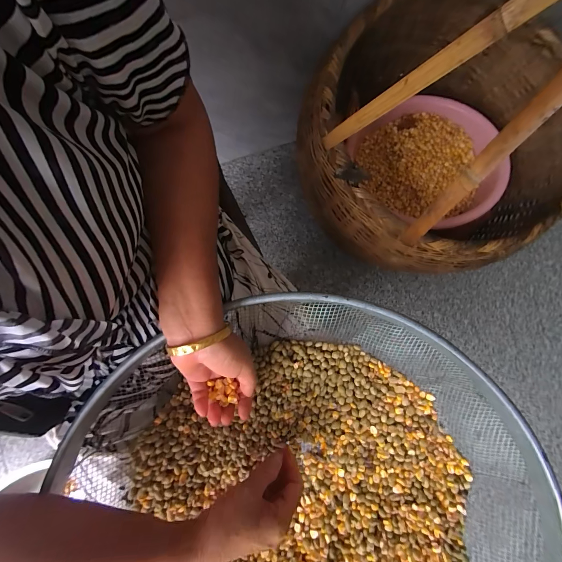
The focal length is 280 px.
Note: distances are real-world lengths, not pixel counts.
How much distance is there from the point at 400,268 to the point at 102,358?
0.486m

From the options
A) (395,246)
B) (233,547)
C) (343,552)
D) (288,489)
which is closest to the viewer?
(233,547)

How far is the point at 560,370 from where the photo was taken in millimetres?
753

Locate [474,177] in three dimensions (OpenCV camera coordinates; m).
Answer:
(0.216, -0.116, 0.314)

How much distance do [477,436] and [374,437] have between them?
0.114 metres

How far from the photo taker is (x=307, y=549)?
0.336 metres

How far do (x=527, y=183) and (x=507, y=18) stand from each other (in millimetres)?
506

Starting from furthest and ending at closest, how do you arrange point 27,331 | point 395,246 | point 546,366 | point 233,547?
point 546,366, point 395,246, point 233,547, point 27,331

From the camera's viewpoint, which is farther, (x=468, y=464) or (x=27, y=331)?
(x=468, y=464)

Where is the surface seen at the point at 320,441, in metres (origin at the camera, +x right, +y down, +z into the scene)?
(0.051, 0.207, 0.361)

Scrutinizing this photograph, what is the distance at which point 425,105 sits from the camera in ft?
1.999

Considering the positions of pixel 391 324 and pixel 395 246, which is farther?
pixel 395 246

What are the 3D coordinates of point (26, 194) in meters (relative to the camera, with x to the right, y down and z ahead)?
(-0.127, -0.043, 0.140)

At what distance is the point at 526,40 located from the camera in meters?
0.532

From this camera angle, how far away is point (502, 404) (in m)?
0.279

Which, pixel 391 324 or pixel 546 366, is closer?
pixel 391 324

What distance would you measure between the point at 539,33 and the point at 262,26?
1.584ft

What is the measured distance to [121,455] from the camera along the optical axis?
333 millimetres

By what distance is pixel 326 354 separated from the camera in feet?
1.172

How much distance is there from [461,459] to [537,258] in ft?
2.478

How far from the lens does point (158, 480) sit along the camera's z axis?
334mm

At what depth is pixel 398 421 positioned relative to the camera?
35.1cm

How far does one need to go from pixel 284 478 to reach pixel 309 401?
89mm
